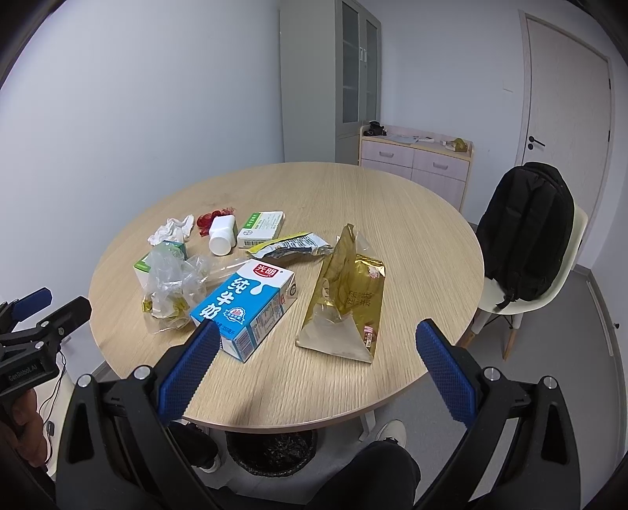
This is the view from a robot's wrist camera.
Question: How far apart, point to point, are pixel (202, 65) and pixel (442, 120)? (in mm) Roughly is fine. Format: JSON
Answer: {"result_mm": 1725}

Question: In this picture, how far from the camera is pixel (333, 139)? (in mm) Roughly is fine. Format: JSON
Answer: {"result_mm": 1277}

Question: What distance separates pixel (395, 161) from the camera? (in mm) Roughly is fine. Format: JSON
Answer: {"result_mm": 1521}

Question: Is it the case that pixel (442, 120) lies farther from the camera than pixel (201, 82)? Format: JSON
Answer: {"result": true}

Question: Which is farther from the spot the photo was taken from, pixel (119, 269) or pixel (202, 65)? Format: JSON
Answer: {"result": "pixel (202, 65)"}

